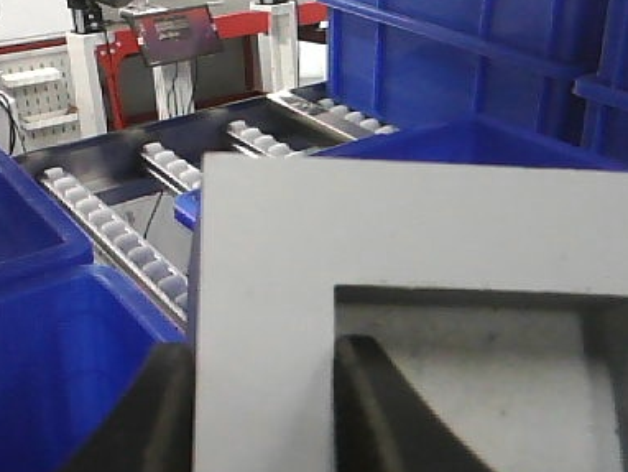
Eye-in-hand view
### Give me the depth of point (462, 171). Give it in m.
0.125

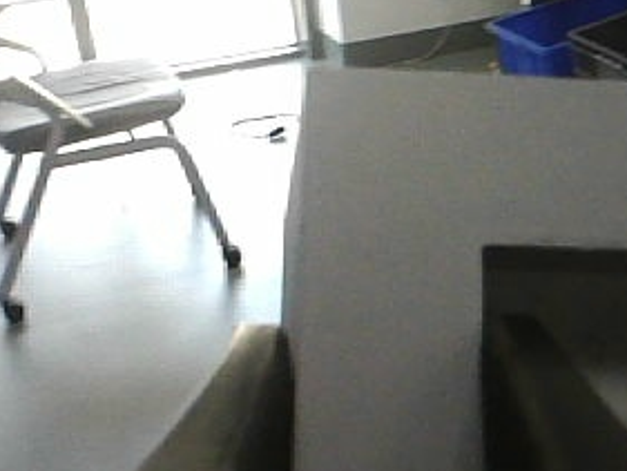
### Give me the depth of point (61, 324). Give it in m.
2.518

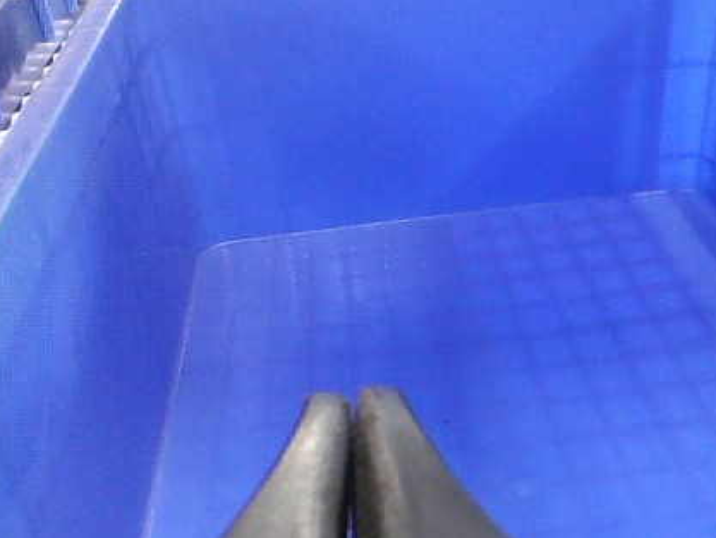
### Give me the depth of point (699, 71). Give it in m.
0.453

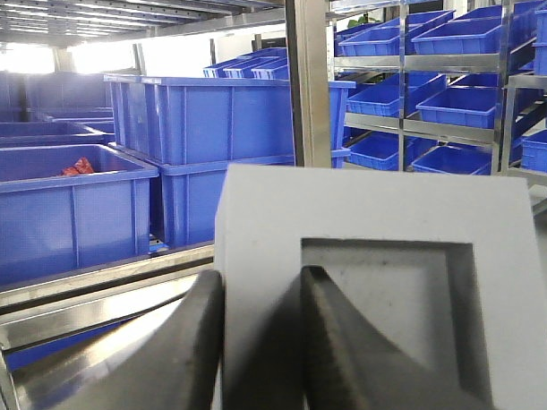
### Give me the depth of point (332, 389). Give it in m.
0.087

